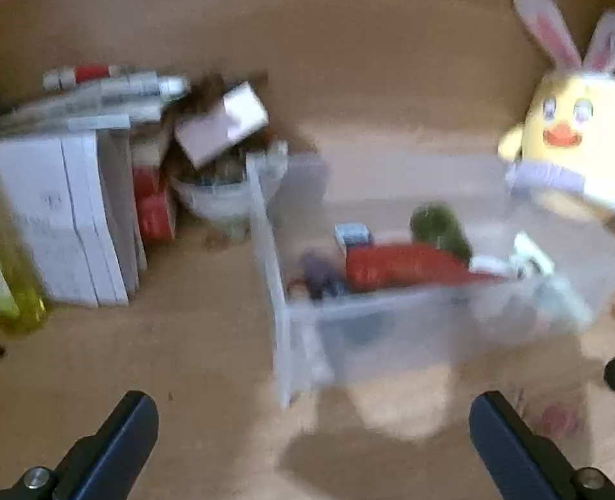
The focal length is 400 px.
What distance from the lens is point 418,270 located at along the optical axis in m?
0.234

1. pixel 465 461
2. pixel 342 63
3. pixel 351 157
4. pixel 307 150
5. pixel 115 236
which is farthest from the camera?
pixel 307 150

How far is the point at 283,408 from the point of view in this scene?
0.210 meters

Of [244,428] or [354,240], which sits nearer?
[244,428]

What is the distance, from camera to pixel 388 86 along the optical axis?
38.7 centimetres

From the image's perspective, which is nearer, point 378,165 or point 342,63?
point 378,165

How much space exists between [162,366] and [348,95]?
309 mm

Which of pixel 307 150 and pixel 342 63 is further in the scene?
pixel 307 150

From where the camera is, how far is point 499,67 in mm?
389

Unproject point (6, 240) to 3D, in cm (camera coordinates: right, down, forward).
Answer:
(-20.9, -1.2, 21.7)

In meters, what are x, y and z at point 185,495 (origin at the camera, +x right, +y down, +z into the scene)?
(-0.063, 0.122, 0.164)

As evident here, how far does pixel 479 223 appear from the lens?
0.367 m

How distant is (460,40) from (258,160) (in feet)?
0.892

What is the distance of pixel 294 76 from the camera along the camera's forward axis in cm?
36.2

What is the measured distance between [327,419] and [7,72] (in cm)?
41.5

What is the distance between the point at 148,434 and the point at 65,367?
0.581ft

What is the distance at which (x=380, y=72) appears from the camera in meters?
0.376

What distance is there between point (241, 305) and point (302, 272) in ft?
0.161

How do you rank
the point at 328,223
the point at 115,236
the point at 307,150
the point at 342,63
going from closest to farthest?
the point at 115,236 < the point at 328,223 < the point at 342,63 < the point at 307,150

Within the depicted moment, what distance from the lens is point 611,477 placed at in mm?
157

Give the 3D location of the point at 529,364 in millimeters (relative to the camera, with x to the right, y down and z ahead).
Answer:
(154, 76, 233)

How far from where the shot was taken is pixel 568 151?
0.332m

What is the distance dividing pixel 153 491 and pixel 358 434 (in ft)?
0.379
